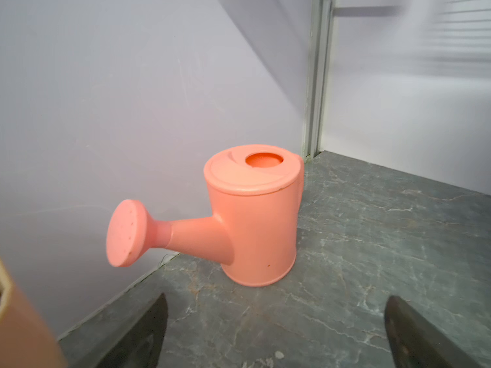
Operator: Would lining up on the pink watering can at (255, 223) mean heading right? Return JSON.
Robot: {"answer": false}
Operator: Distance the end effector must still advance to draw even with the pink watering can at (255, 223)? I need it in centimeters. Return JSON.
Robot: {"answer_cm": 10}
